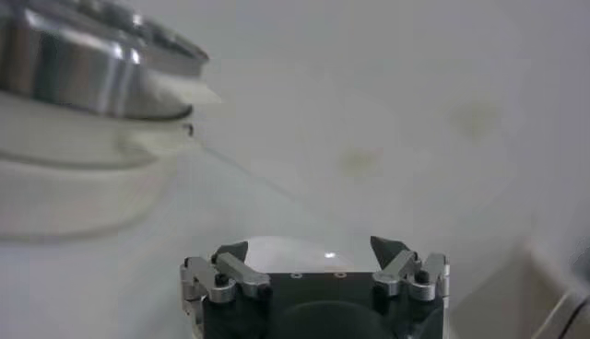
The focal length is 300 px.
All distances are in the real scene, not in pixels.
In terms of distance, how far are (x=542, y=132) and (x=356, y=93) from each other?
32.9 cm

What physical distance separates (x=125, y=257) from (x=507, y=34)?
0.654m

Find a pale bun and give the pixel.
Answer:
[286, 251]

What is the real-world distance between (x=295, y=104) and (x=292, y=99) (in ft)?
0.040

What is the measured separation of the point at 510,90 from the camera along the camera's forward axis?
1.705ft

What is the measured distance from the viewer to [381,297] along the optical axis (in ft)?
0.503

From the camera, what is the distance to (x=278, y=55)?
0.601 metres

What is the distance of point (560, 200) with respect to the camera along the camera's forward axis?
0.539 metres

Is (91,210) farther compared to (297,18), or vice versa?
(297,18)

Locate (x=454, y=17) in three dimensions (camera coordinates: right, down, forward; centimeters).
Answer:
(26.9, -27.0, 51.7)

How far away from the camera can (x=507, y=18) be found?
1.643 feet

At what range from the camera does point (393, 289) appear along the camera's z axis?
5.96 inches

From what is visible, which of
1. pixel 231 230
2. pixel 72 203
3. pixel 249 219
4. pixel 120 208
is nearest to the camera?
pixel 72 203

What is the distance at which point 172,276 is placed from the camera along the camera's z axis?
0.339 meters

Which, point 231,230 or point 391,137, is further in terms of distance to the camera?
point 391,137

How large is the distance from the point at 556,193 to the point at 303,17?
565 mm

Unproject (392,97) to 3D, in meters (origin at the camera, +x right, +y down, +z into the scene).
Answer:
(0.177, -0.145, 0.564)

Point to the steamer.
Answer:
[82,64]

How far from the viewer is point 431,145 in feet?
1.852
